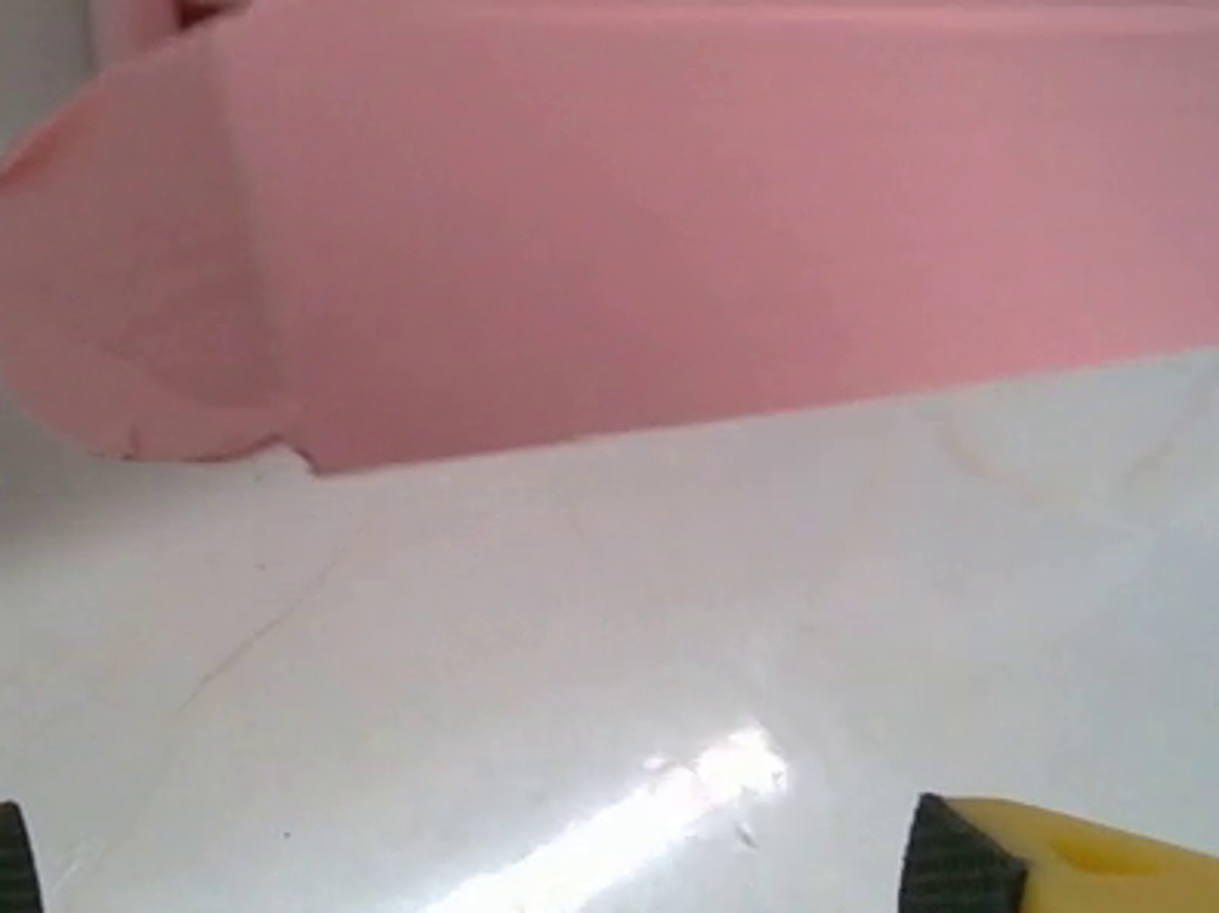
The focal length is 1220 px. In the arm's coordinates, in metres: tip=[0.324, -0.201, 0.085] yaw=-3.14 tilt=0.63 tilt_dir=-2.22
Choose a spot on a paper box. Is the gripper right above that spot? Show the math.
Paper box: pixel (760, 137)
Where the gripper would land: (254, 701)
Error right in the image ≈ 0.032 m
Error up in the image ≈ 0.061 m
Image right, in the arm's axes = (cos(yaw), sin(yaw)) = (cos(-3.14), sin(-3.14)) = (-1.000, -0.002)
Image up, in the arm's axes = (-sin(yaw), cos(yaw)) = (0.002, -1.000)
Move = error right * image right + error up * image up = 0.032 * (-1.000, -0.002) + 0.061 * (0.002, -1.000) = (-0.032, -0.061) m
Target = tip + move = (0.324, -0.201) + (-0.032, -0.061) = (0.292, -0.262) m
Length of the move = sqrt((-0.032)^2 + (-0.061)^2) = 0.069 m
Lined up (within 0.02 m)? 0.069 >= 0.02, so no
